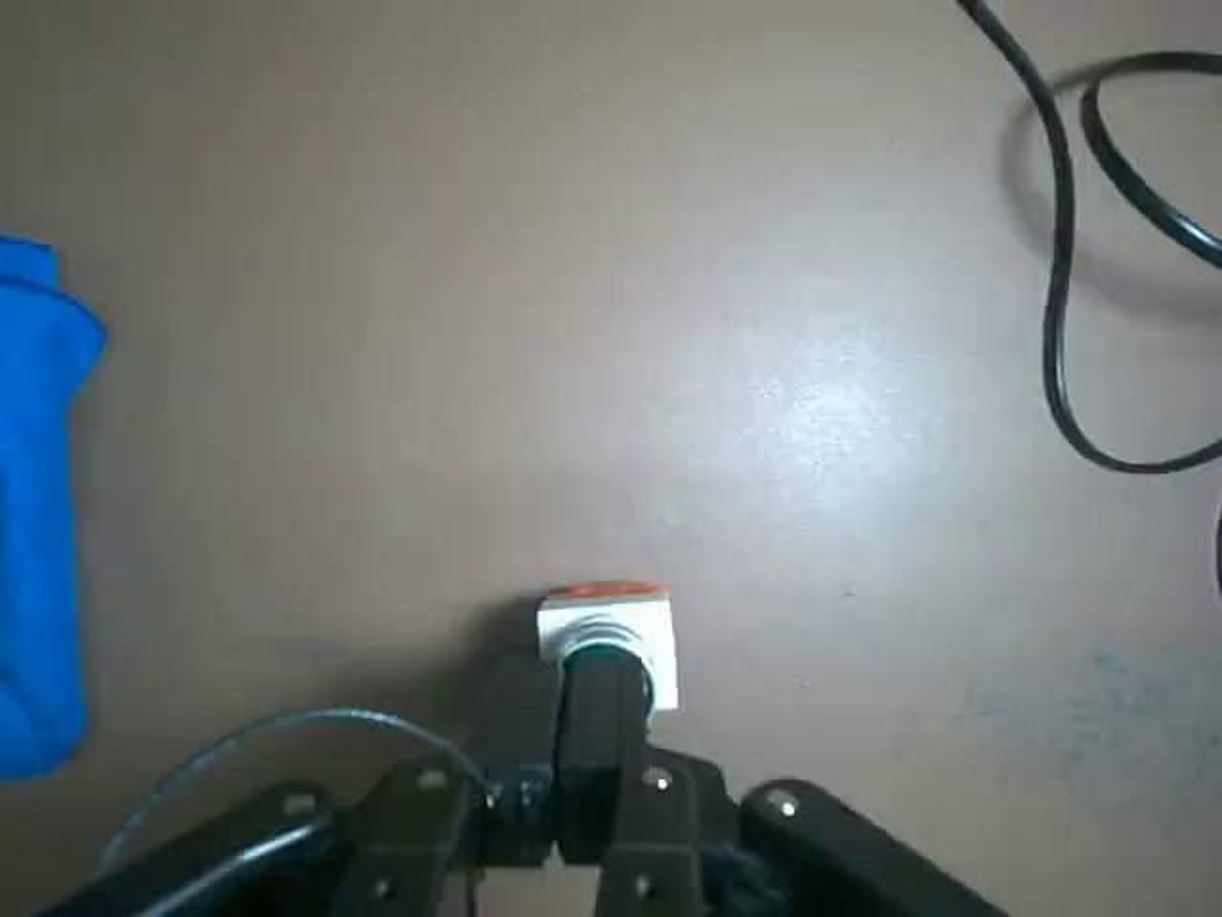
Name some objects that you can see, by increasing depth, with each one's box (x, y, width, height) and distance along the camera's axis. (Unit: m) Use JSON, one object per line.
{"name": "black cable", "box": [959, 0, 263, 476], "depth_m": 0.186}
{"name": "blue cloth", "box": [0, 237, 105, 541], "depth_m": 0.232}

